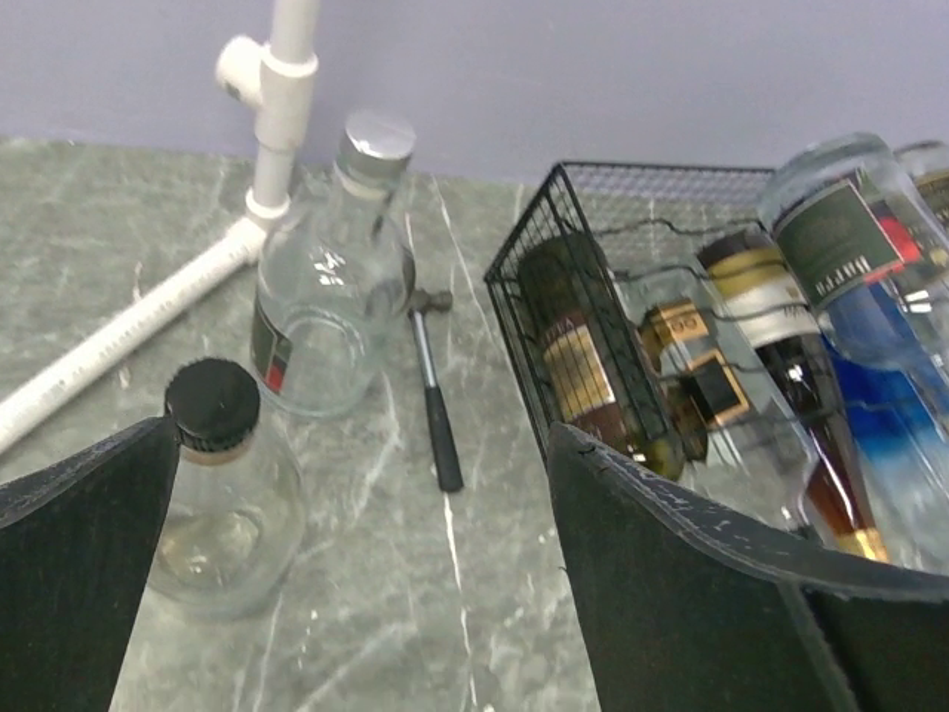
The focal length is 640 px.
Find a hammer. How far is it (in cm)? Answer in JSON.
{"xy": [438, 422], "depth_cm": 47.9}
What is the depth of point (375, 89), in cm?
52.1
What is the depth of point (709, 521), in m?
0.09
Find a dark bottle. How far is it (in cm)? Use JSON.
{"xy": [608, 396], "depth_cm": 44.7}
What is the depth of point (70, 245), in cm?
48.5
